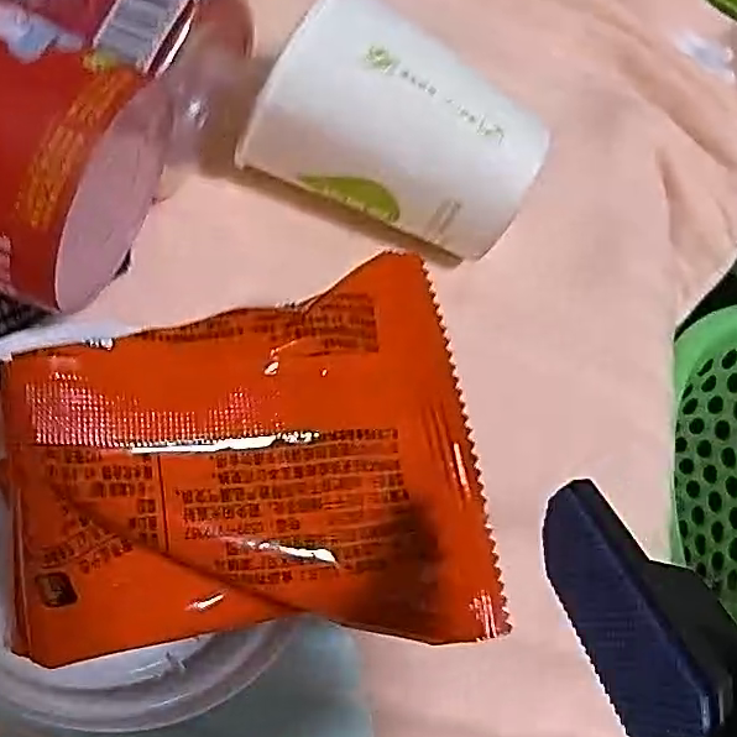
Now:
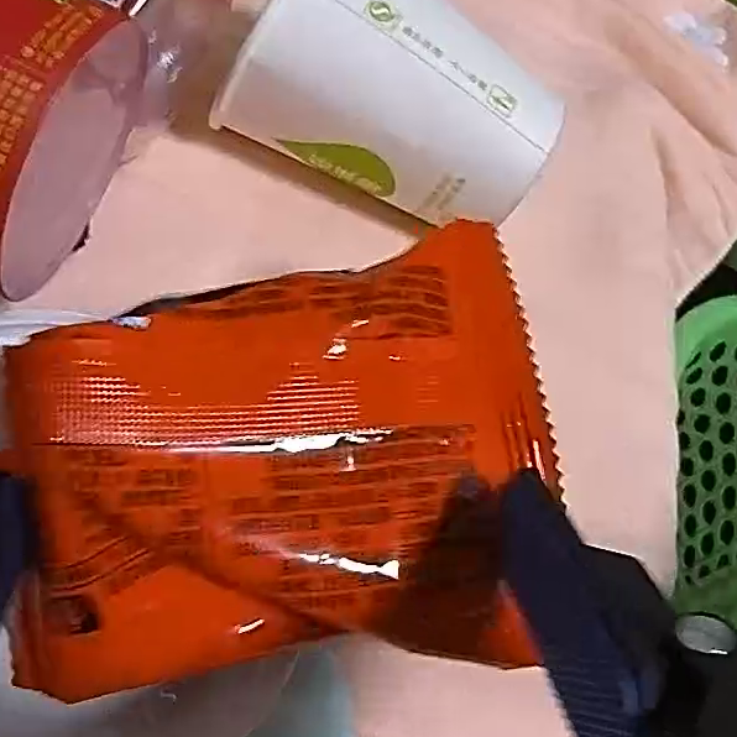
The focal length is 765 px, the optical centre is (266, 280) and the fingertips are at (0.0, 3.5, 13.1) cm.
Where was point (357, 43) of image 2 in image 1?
[359, 88]
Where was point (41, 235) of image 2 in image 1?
[88, 261]
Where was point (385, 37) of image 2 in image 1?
[383, 81]
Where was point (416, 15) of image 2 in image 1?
[412, 59]
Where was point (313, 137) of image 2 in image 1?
[324, 171]
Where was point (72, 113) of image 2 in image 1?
[111, 158]
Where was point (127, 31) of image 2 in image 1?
[155, 89]
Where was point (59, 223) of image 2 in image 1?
[104, 251]
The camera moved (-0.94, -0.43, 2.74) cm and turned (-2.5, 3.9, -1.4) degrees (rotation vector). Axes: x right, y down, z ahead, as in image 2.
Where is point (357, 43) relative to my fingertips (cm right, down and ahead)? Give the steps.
In image 1: (359, 88)
Lens distortion: small
Corrected for the turn = (359, 88) rotated by (2.5, -3.9, 1.4) degrees = (312, 55)
Disparity in x = 312 − 357 = -45 px
Pixels from centre = 312 − 266 = 46 px
Depth = (focal length × move right − pixels from centre × move ahead) ÷ disparity = (765 × (-0.94) − 46 × 2.74) ÷ (-45) = (-719.1 − 126.04) ÷ (-45) = -845.14 ÷ (-45) = 18.8 cm
Right of the camera ≈ 2.3 cm
Down from the camera ≈ -6.1 cm
Offset = (right, down, depth) − fingertips = (2.3, -6.1, 18.8) − (0.0, 3.5, 13.1) = (2.3, -9.6, 5.7) cm
Between the fingers? no
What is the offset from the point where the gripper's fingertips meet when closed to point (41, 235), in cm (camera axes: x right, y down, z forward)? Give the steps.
In image 1: (88, 261)
Lens distortion: small
Corrected for the turn = (88, 261) rotated by (2.5, -3.9, 1.4) degrees = (33, 222)
Disparity in y = 222 − 235 = -13 px
Pixels from centre = 222 − 280 = -58 px
Depth = (focal length × move down − pixels from centre × move ahead) ÷ disparity = (765 × (-0.43) − (-58) × 2.74) ÷ (-13) = (-328.95 − (-158.92)) ÷ (-13) = -170.03 ÷ (-13) = 13.1 cm
Right of the camera = (x − centre x) × depth ÷ focal length = (41 − 266) × 13.1 ÷ 765 = -3.9 cm
Down from the camera = (y − centre y) × depth ÷ focal length = (235 − 280) × 13.1 ÷ 765 = -0.8 cm
Offset = (right, down, depth) − fingertips = (-3.9, -0.8, 13.1) − (0.0, 3.5, 13.1) = (-3.9, -4.3, 0.0) cm
Between the fingers? no
